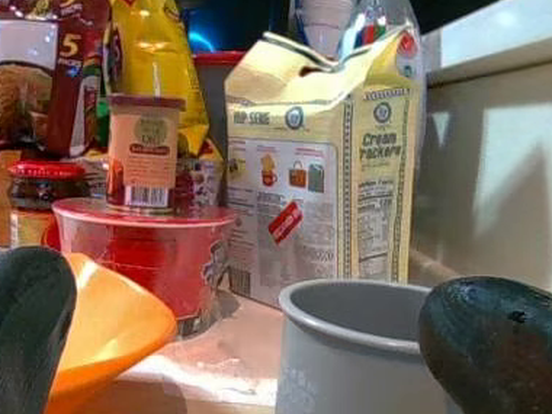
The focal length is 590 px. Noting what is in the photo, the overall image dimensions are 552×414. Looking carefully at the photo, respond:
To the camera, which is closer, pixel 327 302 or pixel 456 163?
pixel 327 302

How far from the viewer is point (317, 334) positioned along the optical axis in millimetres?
205

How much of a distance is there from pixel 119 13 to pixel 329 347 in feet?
1.371

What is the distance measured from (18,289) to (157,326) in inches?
6.62

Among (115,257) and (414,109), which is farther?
(414,109)

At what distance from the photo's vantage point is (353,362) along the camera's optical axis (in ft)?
0.641

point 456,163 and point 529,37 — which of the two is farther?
point 456,163

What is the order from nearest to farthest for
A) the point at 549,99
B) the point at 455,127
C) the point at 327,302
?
the point at 327,302 → the point at 549,99 → the point at 455,127

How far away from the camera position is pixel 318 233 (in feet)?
1.457

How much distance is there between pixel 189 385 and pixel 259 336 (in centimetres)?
10.3

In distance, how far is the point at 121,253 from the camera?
1.231ft

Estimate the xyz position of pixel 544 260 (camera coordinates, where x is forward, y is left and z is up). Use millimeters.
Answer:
(410, -177, -37)

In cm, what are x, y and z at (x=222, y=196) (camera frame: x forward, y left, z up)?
(53.2, 4.9, 0.9)

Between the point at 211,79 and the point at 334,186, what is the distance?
20.1 cm

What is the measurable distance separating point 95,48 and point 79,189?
0.125 m

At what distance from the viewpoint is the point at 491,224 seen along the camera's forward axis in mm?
483

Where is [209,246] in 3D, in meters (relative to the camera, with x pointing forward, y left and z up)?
(0.398, 0.046, -0.027)

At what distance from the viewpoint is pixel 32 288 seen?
0.269 feet

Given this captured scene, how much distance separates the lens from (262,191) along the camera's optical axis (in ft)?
1.584

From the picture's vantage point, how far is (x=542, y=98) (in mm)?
439

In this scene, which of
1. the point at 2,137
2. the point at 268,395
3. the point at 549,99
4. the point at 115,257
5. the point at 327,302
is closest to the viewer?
the point at 327,302

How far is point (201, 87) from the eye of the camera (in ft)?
1.828

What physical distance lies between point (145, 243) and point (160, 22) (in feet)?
0.771
